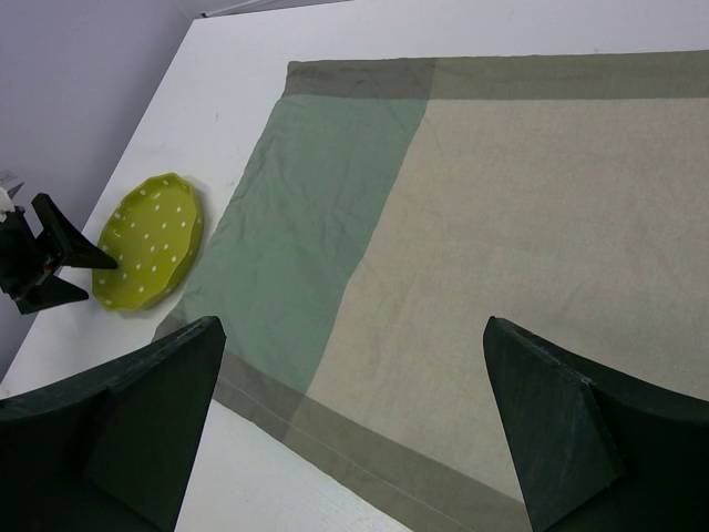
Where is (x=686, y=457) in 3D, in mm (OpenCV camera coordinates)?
(44, 25, 57)

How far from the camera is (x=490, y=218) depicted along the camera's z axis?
36.8cm

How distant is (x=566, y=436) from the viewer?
9.0 cm

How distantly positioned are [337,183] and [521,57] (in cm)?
21.5

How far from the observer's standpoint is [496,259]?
0.35 m

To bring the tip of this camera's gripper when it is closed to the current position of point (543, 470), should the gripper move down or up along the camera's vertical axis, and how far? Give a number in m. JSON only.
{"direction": "down", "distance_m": 0.027}

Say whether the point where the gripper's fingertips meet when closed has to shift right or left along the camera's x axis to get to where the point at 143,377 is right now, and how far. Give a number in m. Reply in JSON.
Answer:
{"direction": "left", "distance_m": 0.045}

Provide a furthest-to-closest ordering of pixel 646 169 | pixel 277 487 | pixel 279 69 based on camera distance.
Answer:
pixel 279 69
pixel 277 487
pixel 646 169

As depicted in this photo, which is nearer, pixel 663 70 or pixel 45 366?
pixel 663 70

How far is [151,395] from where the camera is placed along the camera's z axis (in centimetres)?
9.9

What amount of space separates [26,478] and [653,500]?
3.64 inches

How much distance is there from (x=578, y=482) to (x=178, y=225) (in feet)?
1.82

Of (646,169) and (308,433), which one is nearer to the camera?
(646,169)

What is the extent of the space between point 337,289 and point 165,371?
31.1cm

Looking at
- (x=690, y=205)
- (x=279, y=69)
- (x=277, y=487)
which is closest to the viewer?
(x=690, y=205)

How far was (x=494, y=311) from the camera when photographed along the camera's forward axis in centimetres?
33.9

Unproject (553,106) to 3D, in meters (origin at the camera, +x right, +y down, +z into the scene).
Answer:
(0.177, -0.137, 0.377)

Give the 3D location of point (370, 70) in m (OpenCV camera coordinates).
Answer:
(0.023, -0.224, 0.503)

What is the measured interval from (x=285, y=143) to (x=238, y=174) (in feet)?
0.24

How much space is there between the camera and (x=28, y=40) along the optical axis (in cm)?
61.9

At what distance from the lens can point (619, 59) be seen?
36.4 cm

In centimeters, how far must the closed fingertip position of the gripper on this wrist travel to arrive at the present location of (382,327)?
23.5

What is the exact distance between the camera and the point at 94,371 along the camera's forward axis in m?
0.10

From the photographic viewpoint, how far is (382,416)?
0.35 metres

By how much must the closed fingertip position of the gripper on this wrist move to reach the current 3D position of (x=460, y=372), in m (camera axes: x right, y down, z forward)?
(0.084, 0.063, 0.187)

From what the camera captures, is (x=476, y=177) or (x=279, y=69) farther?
(x=279, y=69)

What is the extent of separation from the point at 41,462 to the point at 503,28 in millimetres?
499
